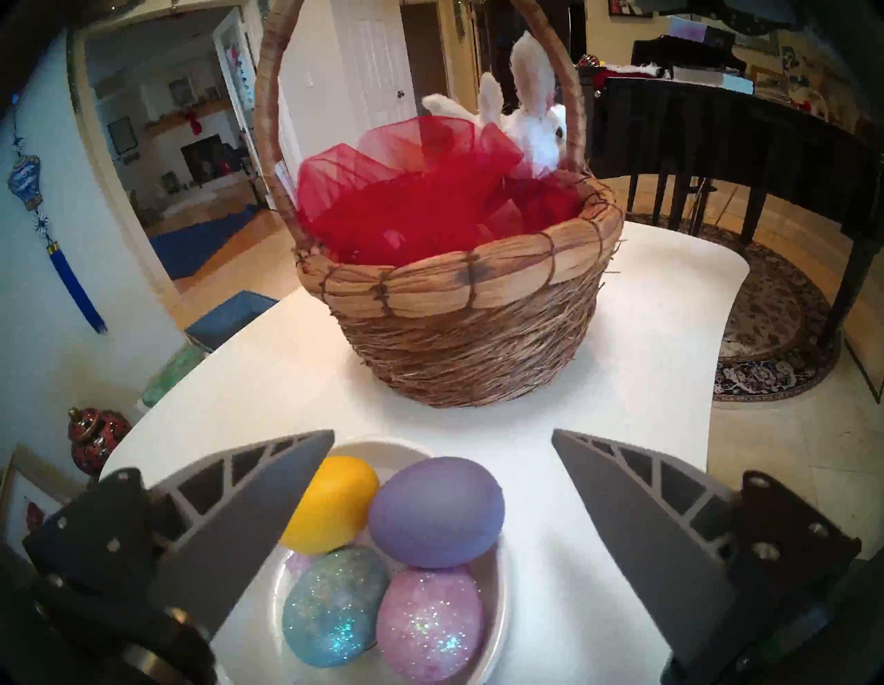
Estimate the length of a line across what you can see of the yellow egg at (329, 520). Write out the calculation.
Physical size ≈ 4.7 cm
Edges: (311, 555), (361, 459)
Apparent size = √((361 − 311)² + (555 − 459)²) = 108 px
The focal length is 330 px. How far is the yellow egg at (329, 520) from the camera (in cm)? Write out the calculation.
Depth = focal length × physical size / apparent size = 330 × 4.7 / 108 = 14.4 cm
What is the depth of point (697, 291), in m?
0.319
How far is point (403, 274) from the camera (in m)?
0.162
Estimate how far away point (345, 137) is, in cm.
267.0
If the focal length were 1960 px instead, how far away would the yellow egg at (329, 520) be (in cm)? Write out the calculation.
Depth = focal length × physical size / apparent size = 1960 × 4.7 / 108 = 85.3 cm
